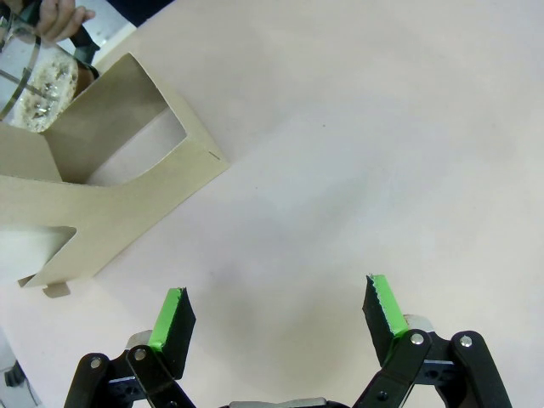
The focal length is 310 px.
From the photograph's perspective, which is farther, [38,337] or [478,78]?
[38,337]

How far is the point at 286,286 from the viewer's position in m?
0.23

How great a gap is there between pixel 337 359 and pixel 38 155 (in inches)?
10.21

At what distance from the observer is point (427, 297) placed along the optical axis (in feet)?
0.71

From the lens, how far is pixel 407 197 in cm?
22.5

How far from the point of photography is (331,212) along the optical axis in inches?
9.17

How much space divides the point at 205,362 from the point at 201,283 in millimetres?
71

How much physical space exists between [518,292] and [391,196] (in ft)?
0.50

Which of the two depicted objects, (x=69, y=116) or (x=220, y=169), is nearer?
(x=69, y=116)

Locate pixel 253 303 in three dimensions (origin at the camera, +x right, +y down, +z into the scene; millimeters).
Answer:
(-14, 75, 236)

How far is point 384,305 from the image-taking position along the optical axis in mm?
108

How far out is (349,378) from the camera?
0.723ft

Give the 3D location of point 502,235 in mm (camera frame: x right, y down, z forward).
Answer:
(196, 22, 210)

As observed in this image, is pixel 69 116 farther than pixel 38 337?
No

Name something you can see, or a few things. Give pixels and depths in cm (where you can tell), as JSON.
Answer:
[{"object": "glass jug", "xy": [38, 76]}, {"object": "cardboard carrier", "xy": [103, 195], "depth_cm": 15.9}]

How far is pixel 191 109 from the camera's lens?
0.26 m

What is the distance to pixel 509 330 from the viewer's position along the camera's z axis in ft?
0.66

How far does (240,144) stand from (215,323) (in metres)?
0.15
